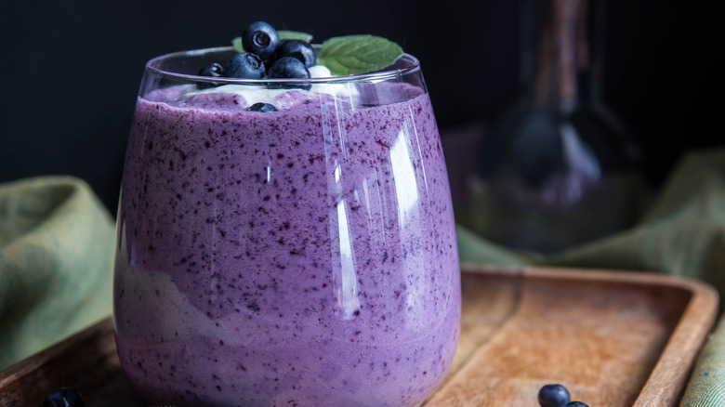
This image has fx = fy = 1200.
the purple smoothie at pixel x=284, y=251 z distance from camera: 0.305 m.
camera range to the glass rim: 0.304 m.
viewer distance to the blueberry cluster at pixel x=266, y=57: 0.327 m.
